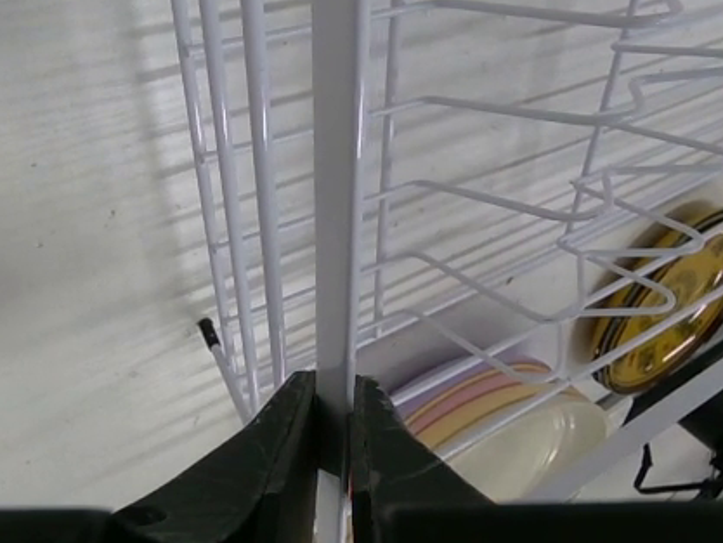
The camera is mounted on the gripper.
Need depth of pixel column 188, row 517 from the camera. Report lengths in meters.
About 0.068 m.
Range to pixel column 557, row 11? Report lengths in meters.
About 0.261 m.
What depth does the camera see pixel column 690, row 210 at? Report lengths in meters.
About 0.456 m.
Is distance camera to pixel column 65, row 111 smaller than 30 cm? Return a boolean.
True
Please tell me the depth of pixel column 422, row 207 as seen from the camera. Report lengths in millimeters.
About 288 mm.
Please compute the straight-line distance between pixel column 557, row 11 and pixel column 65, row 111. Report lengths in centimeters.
About 18.5 cm.
